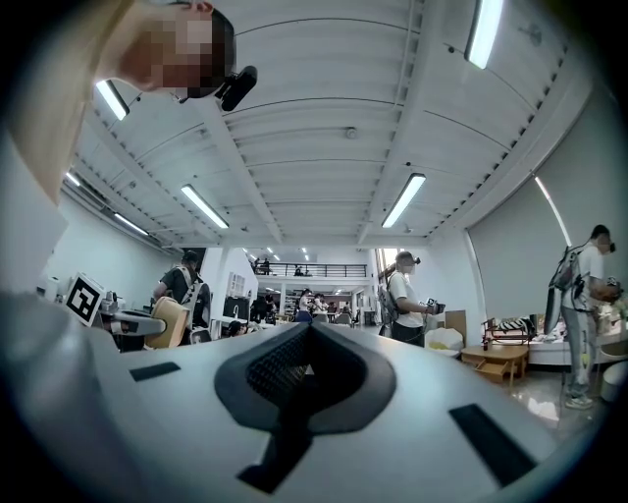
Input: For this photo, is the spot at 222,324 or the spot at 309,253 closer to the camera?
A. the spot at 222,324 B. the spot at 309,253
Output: A
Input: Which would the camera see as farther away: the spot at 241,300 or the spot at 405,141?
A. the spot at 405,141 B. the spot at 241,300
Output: B
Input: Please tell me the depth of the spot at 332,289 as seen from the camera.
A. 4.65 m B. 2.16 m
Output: A
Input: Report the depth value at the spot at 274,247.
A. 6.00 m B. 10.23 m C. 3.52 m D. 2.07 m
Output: C
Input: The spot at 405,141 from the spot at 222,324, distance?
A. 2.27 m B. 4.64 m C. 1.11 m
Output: B
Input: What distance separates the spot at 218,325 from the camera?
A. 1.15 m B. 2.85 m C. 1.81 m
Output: B
